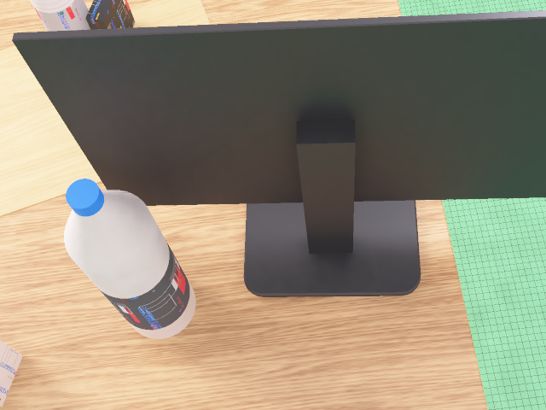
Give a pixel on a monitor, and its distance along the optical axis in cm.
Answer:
(322, 91), 65.6 cm

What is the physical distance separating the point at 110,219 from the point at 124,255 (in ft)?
0.140

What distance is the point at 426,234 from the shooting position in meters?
0.936

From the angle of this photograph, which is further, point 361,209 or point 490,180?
point 361,209

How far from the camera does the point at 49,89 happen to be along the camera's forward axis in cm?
66.1

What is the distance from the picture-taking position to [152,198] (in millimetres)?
857

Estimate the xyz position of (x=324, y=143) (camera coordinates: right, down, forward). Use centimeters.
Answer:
(4.8, -5.8, 68.5)

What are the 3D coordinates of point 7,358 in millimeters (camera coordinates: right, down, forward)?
(-317, 183, 876)

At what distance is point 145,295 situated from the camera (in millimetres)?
773

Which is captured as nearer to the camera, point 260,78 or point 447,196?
point 260,78

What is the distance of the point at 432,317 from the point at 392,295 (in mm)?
54

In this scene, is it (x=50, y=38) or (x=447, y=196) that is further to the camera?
(x=447, y=196)

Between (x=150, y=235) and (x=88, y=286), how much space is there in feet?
0.900

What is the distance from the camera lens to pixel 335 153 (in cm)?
70.1

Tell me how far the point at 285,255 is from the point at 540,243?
3.098ft

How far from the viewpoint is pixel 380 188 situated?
822mm

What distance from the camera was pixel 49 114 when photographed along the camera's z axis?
1068mm

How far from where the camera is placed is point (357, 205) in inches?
37.48
